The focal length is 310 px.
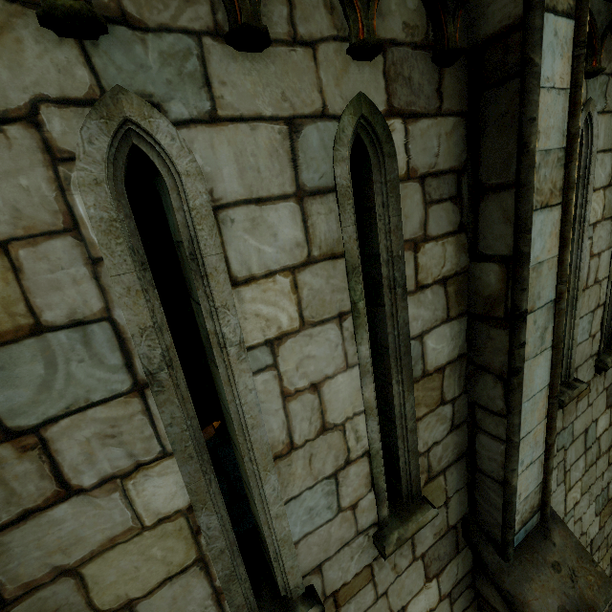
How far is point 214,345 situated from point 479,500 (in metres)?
2.48

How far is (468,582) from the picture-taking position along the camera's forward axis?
268 centimetres

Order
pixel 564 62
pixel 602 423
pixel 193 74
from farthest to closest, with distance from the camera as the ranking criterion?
pixel 602 423
pixel 564 62
pixel 193 74

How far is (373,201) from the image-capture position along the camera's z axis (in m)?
1.59

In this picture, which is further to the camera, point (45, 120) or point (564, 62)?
point (564, 62)

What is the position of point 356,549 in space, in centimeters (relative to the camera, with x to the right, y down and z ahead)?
(32, 155, 195)

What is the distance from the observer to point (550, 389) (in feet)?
7.33

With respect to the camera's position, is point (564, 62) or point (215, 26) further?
point (564, 62)

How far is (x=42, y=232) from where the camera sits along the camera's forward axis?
37.2 inches

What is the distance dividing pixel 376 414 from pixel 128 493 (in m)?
1.28

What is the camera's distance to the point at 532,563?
2.42 metres

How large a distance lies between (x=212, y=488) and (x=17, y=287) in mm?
1105

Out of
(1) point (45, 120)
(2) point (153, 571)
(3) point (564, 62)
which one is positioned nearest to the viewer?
(1) point (45, 120)

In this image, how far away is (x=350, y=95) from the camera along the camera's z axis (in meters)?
1.36

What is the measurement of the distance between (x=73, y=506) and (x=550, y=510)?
355 cm

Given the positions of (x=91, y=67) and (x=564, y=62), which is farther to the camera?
(x=564, y=62)

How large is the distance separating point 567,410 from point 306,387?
333 cm

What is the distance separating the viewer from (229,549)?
1490mm

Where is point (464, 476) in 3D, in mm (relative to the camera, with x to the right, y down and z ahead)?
(1260, 1359, 2436)

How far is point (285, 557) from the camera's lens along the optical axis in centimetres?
165

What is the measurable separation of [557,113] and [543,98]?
0.17 metres

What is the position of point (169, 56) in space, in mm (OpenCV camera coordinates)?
(-451, -824, 1013)

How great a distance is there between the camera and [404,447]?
6.64 ft
